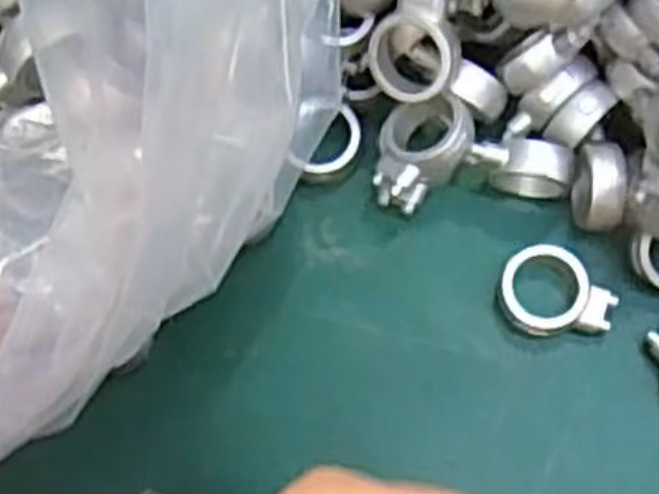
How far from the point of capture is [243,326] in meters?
0.313

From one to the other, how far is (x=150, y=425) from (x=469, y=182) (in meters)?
0.122

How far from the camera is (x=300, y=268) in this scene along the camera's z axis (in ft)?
1.039

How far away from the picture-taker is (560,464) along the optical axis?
0.292 m

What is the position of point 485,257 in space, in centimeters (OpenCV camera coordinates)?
(4.8, 0.3, 31.3)

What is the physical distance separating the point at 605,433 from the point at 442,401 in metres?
0.049

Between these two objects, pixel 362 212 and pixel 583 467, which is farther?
pixel 362 212

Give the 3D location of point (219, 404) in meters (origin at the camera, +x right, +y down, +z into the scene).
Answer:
(-0.032, 0.047, 0.307)

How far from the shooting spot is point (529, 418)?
297 mm

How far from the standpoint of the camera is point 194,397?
30.9cm

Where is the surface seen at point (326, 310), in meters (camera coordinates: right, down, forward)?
(-0.001, 0.019, 0.312)

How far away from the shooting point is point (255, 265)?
31.8cm

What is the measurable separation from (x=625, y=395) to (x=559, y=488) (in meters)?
0.034

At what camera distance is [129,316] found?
21.8 centimetres

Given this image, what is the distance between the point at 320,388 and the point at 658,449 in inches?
3.96

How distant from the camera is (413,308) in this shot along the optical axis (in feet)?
1.019

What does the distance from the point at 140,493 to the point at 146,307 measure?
0.101 metres

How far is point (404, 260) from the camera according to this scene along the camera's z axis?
12.45 inches
